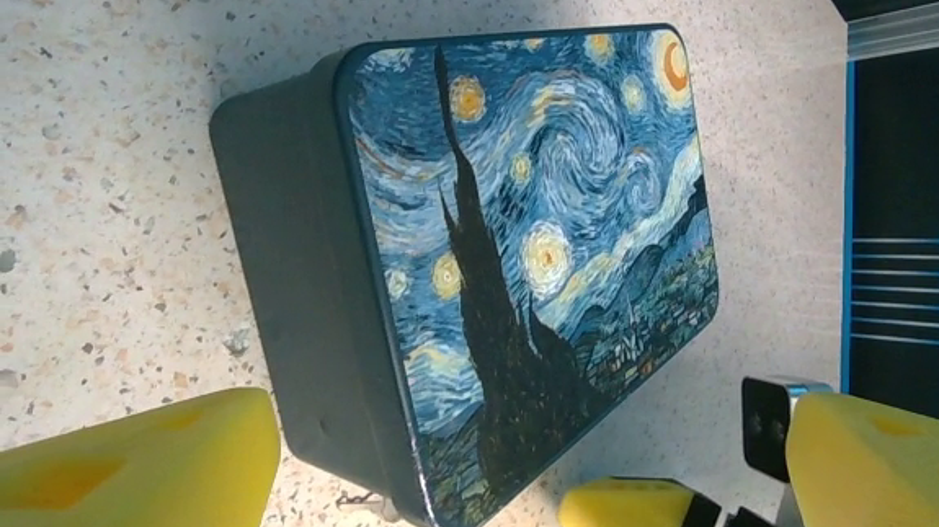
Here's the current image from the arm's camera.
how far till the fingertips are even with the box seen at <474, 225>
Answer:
About 8.1 cm
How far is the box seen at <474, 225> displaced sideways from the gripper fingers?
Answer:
Left by 1.6 cm
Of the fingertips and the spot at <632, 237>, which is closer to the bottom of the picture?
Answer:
The fingertips
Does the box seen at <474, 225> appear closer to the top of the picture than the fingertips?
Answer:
Yes
